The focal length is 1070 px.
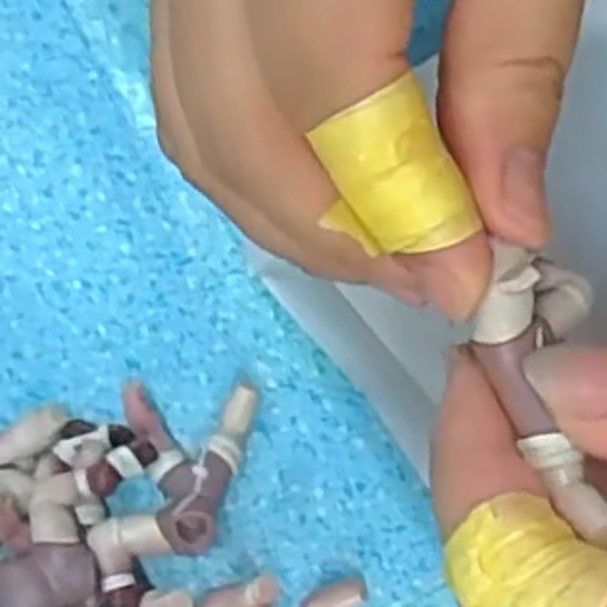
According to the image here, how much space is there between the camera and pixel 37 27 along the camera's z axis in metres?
0.26

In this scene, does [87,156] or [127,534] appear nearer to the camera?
[127,534]

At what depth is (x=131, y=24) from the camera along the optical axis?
0.847 feet

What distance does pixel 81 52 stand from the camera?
25.7 cm

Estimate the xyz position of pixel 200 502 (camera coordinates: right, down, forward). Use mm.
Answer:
(-21, 40, 217)

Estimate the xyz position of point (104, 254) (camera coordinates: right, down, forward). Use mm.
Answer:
(-45, -11, 245)

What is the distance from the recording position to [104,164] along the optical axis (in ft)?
0.82

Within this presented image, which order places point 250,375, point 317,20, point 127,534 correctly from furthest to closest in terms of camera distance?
1. point 250,375
2. point 127,534
3. point 317,20

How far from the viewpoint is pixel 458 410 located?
0.521ft

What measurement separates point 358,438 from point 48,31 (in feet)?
0.40

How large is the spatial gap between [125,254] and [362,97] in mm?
112

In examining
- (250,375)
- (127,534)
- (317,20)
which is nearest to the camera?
(317,20)

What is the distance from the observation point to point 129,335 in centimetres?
24.0

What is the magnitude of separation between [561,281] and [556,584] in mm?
54

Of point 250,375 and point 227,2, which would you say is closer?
point 227,2

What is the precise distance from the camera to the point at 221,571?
0.23 meters

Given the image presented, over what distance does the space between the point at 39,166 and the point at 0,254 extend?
0.075ft

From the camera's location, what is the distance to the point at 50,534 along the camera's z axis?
8.29 inches

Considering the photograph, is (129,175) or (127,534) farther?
(129,175)

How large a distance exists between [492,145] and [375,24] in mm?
27

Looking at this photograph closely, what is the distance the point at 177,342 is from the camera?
0.787 feet

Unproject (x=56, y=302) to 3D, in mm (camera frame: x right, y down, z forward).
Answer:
(-56, 0, 242)

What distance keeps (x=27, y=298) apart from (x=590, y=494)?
141mm
